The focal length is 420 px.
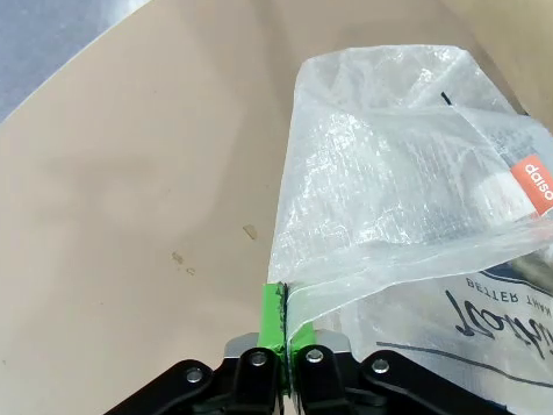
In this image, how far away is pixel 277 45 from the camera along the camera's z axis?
30.9cm

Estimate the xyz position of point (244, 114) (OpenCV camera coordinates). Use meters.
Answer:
(-0.024, -0.070, 0.311)

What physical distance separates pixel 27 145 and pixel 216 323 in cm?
20.5

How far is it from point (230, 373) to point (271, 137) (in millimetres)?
233

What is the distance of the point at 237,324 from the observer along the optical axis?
32.6 cm

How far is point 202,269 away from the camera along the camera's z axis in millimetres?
318

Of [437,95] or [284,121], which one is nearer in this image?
[437,95]

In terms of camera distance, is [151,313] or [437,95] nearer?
[437,95]

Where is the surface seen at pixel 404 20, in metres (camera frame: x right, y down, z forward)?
(0.107, -0.159, 0.322)

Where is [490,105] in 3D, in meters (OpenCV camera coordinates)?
(0.156, -0.075, 0.275)

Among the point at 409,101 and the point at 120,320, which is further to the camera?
the point at 120,320

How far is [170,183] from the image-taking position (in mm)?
308

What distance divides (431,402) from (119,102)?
28.9cm

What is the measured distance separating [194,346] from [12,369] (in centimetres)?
17.1

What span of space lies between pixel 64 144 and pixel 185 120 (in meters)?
0.097

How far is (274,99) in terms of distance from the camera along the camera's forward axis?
31.3 cm

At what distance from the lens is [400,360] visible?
102mm

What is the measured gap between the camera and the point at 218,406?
97mm

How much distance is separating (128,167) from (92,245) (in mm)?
66

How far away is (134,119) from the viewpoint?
299 millimetres

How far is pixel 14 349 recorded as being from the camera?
0.299 metres
